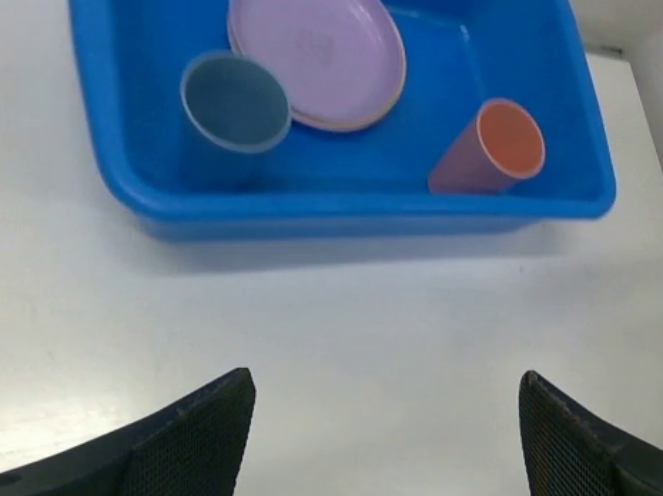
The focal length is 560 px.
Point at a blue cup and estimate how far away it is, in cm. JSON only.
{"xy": [235, 103], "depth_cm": 50.0}
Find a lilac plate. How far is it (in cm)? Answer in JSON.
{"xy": [311, 23], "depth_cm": 63.6}
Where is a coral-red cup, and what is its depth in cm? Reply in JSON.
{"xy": [505, 141], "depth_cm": 62.1}
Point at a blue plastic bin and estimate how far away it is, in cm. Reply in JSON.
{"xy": [488, 32], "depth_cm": 74.2}
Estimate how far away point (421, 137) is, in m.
0.69
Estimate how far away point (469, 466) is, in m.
0.62
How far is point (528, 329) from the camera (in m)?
0.70
